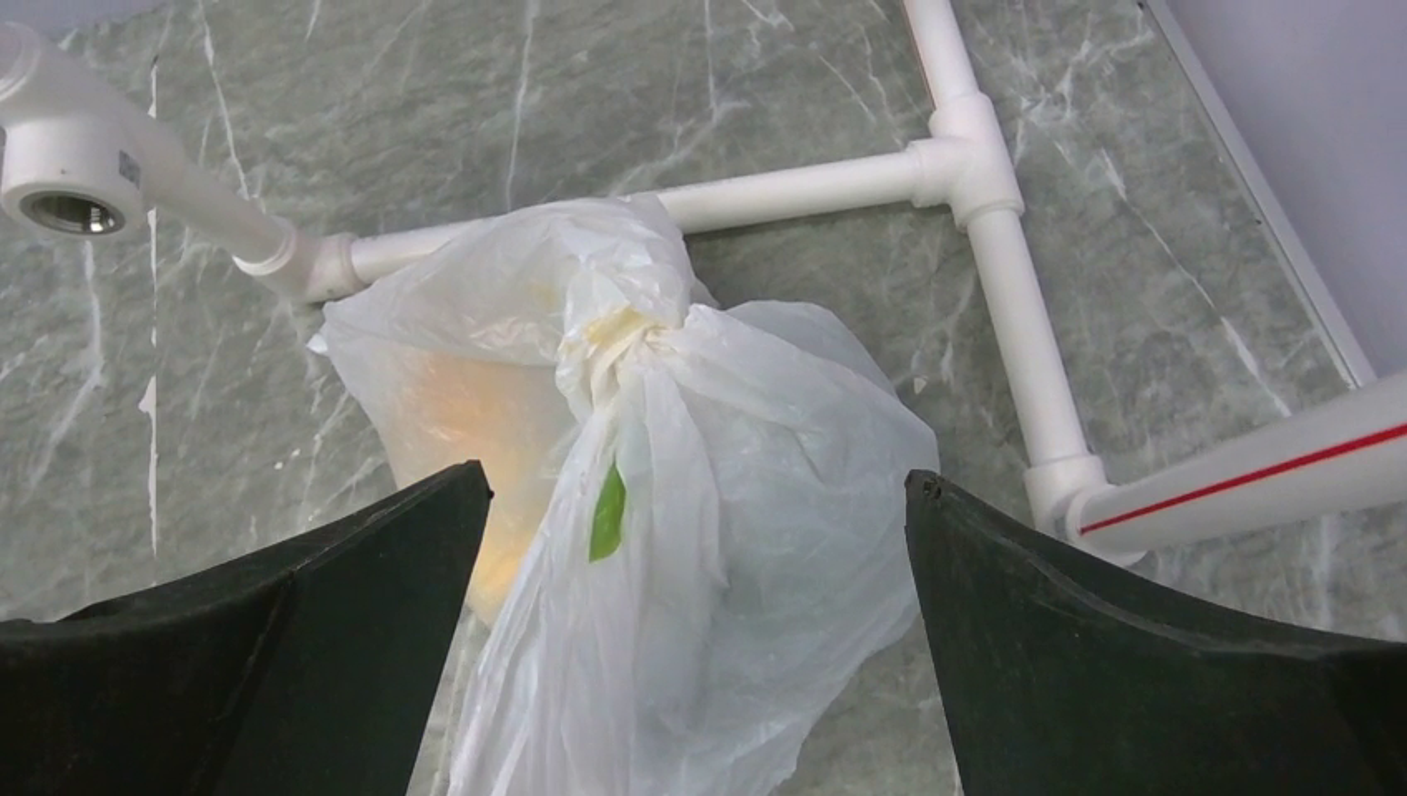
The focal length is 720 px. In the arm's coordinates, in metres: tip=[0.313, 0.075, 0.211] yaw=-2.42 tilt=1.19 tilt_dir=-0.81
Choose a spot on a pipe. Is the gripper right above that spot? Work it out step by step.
Pipe: at (798, 186)
Spot straight below the gripper: (719, 524)
Gap right in the image: about 0.028 m
Gap up in the image: about 0.191 m
Image right, in the arm's axes = (cos(yaw), sin(yaw)) = (cos(-2.42), sin(-2.42)) = (-0.751, -0.661)
Image up, in the arm's axes = (-sin(yaw), cos(yaw)) = (0.661, -0.751)
Move = gap right * image right + gap up * image up = 0.028 * (-0.751, -0.661) + 0.191 * (0.661, -0.751) = (0.105, -0.162) m
Goal = tip + move = (0.313, 0.075) + (0.105, -0.162) = (0.418, -0.087) m
Length of the move = sqrt(0.105^2 + (-0.162)^2) = 0.193 m
Lined up (within 0.02 m)? 0.193 >= 0.02, so no
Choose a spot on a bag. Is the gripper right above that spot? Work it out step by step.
Bag: at (780, 417)
Spot straight below the gripper: (719, 524)
Gap right in the image: about 0.019 m
Gap up in the image: about 0.030 m
Image right, in the arm's axes = (cos(yaw), sin(yaw)) = (cos(-2.42), sin(-2.42)) = (-0.751, -0.661)
Image up, in the arm's axes = (-sin(yaw), cos(yaw)) = (0.661, -0.751)
Move = gap right * image right + gap up * image up = 0.019 * (-0.751, -0.661) + 0.030 * (0.661, -0.751) = (0.006, -0.035) m
Goal = tip + move = (0.313, 0.075) + (0.006, -0.035) = (0.319, 0.040) m
Length of the move = sqrt(0.006^2 + (-0.035)^2) = 0.036 m
Lined up (within 0.02 m)? 0.036 >= 0.02, so no
